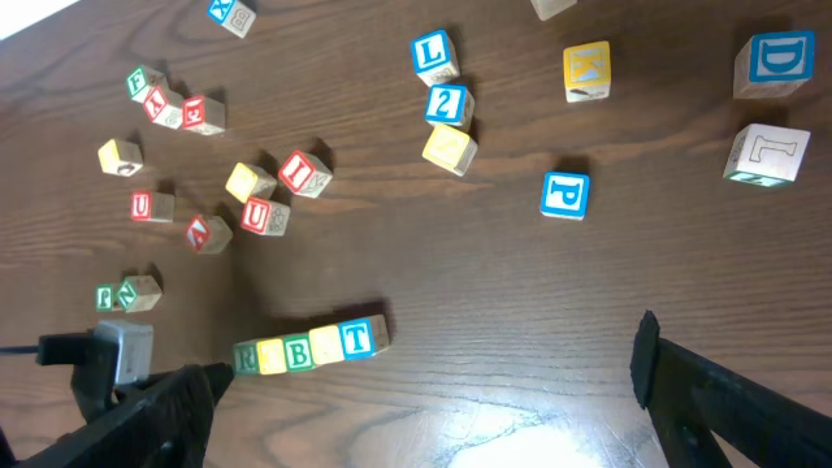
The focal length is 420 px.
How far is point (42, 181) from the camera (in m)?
0.578
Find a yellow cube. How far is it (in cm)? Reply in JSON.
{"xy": [588, 66], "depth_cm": 29.4}
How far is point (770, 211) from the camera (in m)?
0.275
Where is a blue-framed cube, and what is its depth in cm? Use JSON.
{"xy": [564, 199], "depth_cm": 29.5}
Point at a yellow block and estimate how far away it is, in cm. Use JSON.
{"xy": [325, 337], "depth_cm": 36.1}
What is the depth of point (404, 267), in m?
0.370
